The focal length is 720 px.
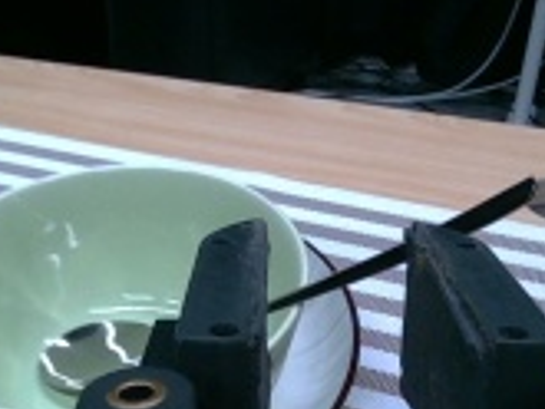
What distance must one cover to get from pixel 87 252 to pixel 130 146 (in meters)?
0.186

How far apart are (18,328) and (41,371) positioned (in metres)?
0.018

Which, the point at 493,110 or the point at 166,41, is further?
the point at 493,110

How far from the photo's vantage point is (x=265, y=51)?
5.949 feet

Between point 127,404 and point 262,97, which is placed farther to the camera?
point 262,97

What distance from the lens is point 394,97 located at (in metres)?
2.065

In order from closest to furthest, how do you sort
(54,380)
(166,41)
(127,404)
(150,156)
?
(127,404)
(54,380)
(150,156)
(166,41)

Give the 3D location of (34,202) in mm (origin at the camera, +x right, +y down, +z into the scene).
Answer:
(-85, 0, 259)

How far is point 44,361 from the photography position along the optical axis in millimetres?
250

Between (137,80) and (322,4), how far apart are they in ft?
5.490

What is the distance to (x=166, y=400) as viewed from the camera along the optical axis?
6.9 cm

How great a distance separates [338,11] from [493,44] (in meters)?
0.464

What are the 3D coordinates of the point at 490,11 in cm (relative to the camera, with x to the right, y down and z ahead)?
(59.2, -52.2, 198.5)

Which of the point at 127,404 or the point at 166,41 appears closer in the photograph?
the point at 127,404

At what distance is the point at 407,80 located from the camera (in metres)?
2.170

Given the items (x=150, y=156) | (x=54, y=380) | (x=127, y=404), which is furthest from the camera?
(x=150, y=156)

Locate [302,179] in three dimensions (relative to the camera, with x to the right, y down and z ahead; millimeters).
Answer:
(17, -14, 409)

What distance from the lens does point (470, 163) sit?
42.2 centimetres

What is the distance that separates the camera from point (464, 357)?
0.079m

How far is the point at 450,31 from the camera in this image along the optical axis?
6.750 ft

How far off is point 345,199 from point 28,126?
0.726ft

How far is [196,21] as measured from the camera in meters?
1.549

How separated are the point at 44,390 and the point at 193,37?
1390mm
